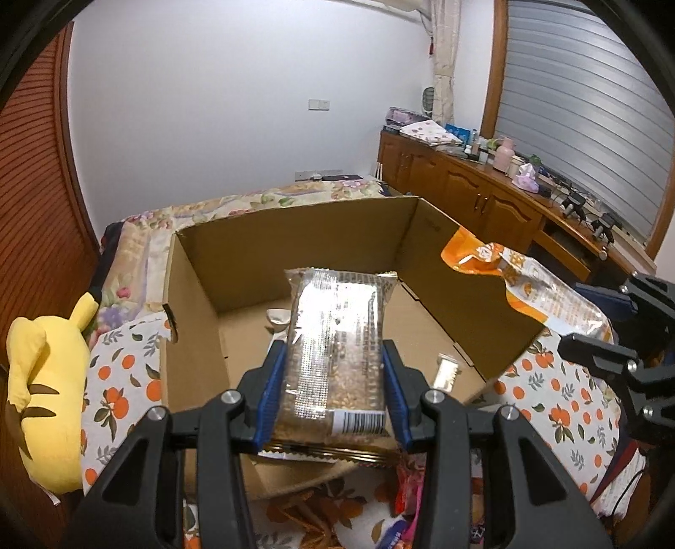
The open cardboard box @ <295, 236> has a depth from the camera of 28.8 cm.
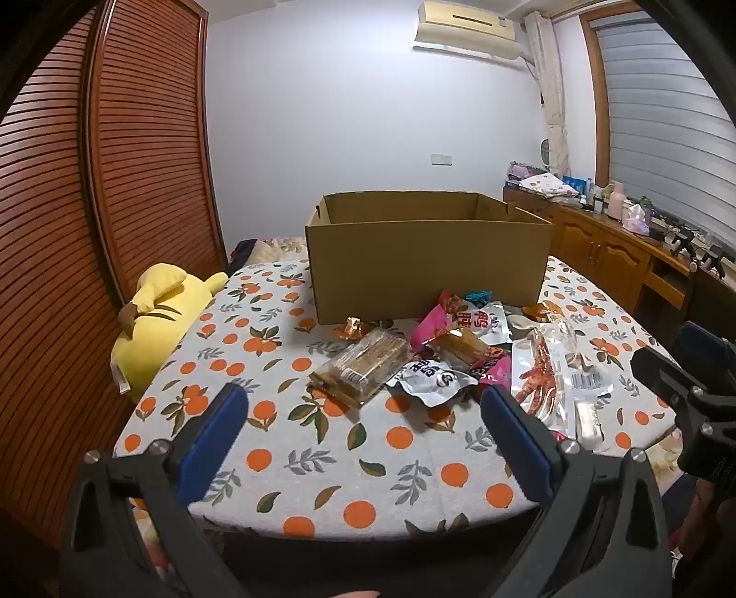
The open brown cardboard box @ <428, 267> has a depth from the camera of 30.9 cm.
